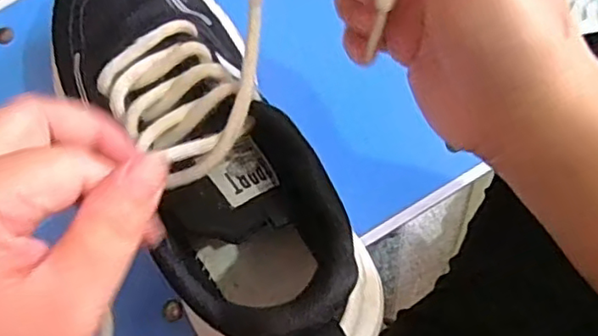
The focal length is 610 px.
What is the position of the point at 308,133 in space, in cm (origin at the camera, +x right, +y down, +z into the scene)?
(0.5, -1.9, 35.8)

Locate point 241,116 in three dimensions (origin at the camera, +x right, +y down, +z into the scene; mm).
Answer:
(-24, -21, 251)

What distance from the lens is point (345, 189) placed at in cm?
35.4

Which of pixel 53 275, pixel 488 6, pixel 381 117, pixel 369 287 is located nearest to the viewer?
pixel 53 275

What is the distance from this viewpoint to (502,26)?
0.672 feet

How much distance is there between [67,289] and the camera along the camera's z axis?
0.164 meters

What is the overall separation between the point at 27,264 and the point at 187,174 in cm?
9.6

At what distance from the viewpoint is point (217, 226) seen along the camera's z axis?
0.262 metres

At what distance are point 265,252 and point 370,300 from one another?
5.7cm

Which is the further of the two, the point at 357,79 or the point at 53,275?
the point at 357,79

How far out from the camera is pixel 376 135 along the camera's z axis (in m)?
0.351

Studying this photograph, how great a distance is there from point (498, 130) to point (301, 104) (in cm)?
14.8

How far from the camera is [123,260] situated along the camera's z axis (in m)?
0.174

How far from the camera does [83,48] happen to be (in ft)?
0.992

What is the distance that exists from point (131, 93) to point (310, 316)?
0.434 ft

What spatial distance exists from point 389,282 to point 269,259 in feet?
1.580

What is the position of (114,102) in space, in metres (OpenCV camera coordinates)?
(-0.084, -0.029, 0.274)

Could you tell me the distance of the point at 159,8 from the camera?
302 mm

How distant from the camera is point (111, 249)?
17.2 centimetres

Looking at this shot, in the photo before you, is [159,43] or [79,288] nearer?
[79,288]

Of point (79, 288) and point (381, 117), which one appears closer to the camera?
point (79, 288)

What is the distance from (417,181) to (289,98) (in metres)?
0.087

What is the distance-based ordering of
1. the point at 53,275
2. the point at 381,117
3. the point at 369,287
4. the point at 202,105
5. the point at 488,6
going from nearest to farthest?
the point at 53,275
the point at 488,6
the point at 202,105
the point at 369,287
the point at 381,117
